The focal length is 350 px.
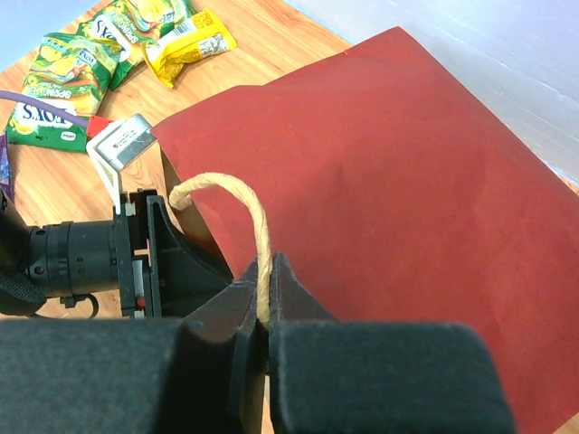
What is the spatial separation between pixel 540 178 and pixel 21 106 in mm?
594

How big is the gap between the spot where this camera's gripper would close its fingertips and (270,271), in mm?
31

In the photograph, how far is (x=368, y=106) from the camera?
25.5cm

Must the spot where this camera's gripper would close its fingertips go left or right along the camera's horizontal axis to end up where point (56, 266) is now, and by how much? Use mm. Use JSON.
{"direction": "left", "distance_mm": 159}

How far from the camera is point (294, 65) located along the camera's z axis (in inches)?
18.56

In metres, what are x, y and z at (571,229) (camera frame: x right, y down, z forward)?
(0.194, 0.010, 0.237)

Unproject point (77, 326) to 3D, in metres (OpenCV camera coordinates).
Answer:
(-0.020, 0.011, 0.033)

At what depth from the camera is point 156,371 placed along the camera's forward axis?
31 mm

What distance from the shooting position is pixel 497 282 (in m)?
0.225

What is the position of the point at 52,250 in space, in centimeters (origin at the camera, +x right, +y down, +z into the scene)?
(-17.0, 2.5, 25.2)

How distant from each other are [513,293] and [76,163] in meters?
0.491

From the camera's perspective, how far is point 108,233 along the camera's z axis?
264mm

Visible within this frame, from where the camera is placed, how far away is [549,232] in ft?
0.776

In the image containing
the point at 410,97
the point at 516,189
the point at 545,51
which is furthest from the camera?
the point at 545,51

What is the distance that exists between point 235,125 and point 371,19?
28.9 centimetres

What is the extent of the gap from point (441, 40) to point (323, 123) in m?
0.223

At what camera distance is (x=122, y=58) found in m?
0.486

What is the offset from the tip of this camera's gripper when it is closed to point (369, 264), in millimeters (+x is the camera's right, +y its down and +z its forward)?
(57, 11, 67)

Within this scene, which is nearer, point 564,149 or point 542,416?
point 542,416

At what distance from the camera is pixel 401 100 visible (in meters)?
0.263

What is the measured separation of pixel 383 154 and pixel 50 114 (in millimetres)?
442

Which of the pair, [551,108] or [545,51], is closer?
[545,51]

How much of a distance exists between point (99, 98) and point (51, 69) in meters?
0.085

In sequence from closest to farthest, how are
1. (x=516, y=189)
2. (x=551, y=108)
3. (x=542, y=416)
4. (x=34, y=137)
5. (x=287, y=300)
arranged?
(x=287, y=300) → (x=542, y=416) → (x=516, y=189) → (x=551, y=108) → (x=34, y=137)

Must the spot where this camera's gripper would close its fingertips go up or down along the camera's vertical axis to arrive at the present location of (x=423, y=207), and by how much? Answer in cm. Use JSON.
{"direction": "up", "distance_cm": 2.5}

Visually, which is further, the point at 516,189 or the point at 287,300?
the point at 516,189

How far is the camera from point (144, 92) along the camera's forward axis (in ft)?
1.582
